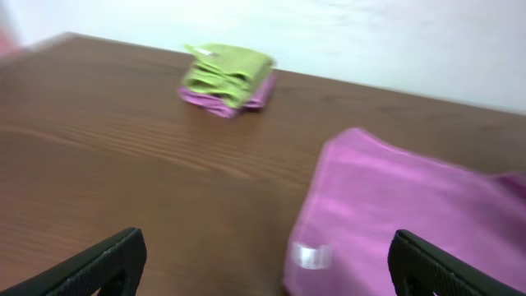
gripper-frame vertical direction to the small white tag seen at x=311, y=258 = down
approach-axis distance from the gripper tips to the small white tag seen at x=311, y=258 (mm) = 115
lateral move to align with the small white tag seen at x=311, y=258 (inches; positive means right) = +2
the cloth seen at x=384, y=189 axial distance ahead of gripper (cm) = 22
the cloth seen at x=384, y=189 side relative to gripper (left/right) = right
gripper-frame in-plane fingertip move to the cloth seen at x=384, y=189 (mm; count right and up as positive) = +155, -127
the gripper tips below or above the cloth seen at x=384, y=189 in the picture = below
